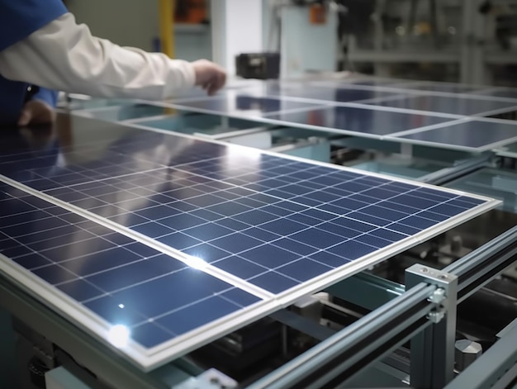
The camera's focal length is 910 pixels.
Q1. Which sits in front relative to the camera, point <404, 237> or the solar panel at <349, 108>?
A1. point <404, 237>

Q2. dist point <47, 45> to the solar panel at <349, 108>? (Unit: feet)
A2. 2.7 feet

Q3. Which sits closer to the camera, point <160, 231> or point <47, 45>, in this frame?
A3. point <160, 231>

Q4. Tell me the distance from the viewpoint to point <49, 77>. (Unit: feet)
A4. 6.6 feet

